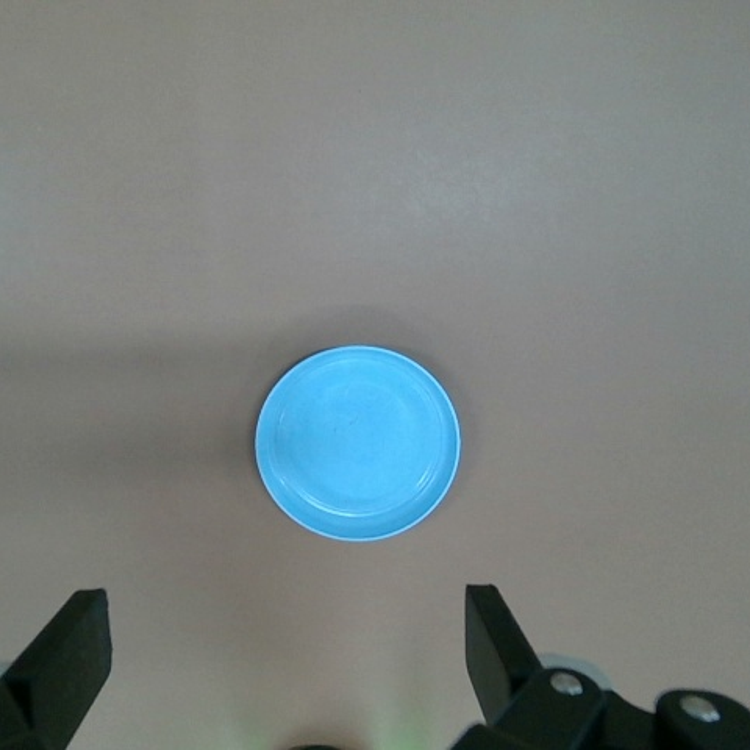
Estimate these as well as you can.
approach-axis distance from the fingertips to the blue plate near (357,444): 43.2 cm
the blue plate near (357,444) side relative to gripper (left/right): Right
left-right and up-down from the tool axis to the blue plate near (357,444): Right 4.4 cm / down 5.7 cm
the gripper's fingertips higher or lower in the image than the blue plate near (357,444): Lower
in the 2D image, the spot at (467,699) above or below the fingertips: Below
